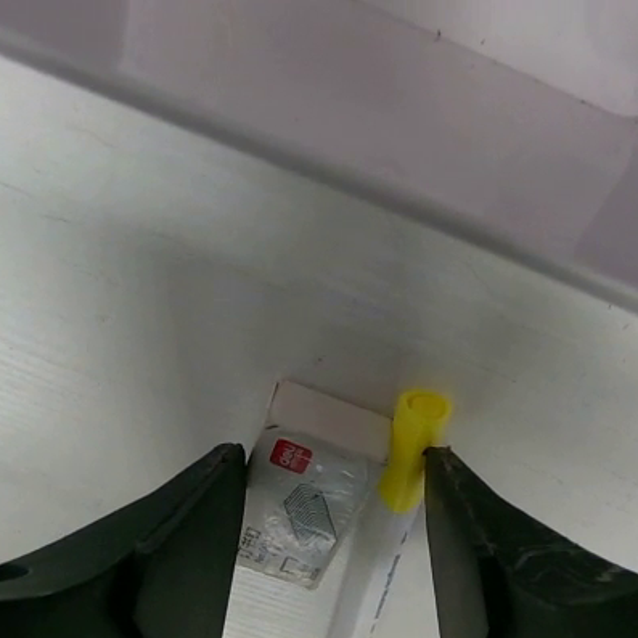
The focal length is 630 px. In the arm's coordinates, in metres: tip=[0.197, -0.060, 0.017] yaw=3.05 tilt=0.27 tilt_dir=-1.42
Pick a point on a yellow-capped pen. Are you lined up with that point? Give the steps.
Yellow-capped pen: at (384, 545)
Spot straight below the gripper: (333, 459)
Offset right in the picture ~ 0.012 m
Offset up in the picture ~ -0.034 m
Picture right, in the arm's axes = (cos(yaw), sin(yaw)) = (cos(3.05), sin(3.05)) = (-0.996, 0.091)
Picture up, in the arm's axes = (-sin(yaw), cos(yaw)) = (-0.091, -0.996)
Move = offset right * picture right + offset up * picture up = 0.012 * (-0.996, 0.091) + (-0.034) * (-0.091, -0.996) = (-0.009, 0.035) m
Target = tip + move = (0.197, -0.060) + (-0.009, 0.035) = (0.188, -0.025) m
Distance to move = sqrt((-0.009)**2 + 0.035**2) = 0.036 m
Lined up (within 0.02 m)? 0.036 >= 0.02, so no
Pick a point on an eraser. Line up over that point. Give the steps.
Eraser: at (301, 508)
Spot straight below the gripper: (333, 459)
Offset right in the picture ~ -0.008 m
Offset up in the picture ~ -0.011 m
Picture right, in the arm's axes = (cos(yaw), sin(yaw)) = (cos(3.05), sin(3.05)) = (-0.996, 0.091)
Picture up, in the arm's axes = (-sin(yaw), cos(yaw)) = (-0.091, -0.996)
Move = offset right * picture right + offset up * picture up = -0.008 * (-0.996, 0.091) + (-0.011) * (-0.091, -0.996) = (0.009, 0.010) m
Target = tip + move = (0.197, -0.060) + (0.009, 0.010) = (0.206, -0.050) m
Distance to move = sqrt(0.009**2 + 0.010**2) = 0.013 m
Lined up already (within 0.02 m)? 0.013 < 0.02, so yes
